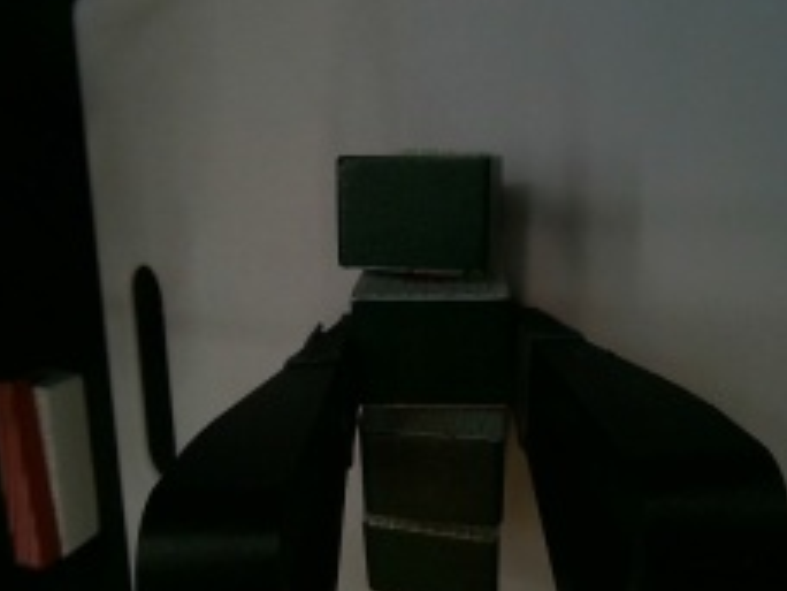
closer one (the sushi roll, the white sheet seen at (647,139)) = sushi roll
the sushi roll major axis length (centimeters) = 3.7
true distance the white sheet to the sushi roll seen at (419,216) (centimeters) = 7.6
